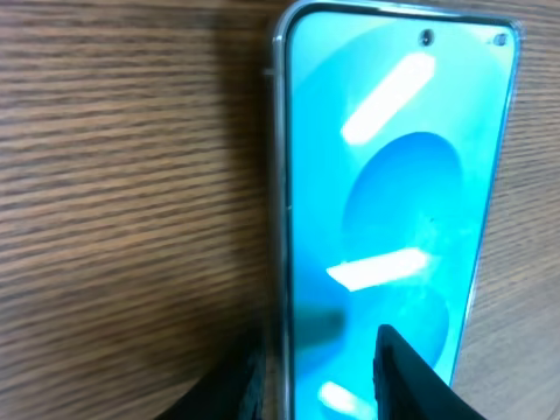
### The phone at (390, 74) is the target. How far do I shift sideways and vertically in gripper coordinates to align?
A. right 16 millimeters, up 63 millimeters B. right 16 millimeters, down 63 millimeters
A

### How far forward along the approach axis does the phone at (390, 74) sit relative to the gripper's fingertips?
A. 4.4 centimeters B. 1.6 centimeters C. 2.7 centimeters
B

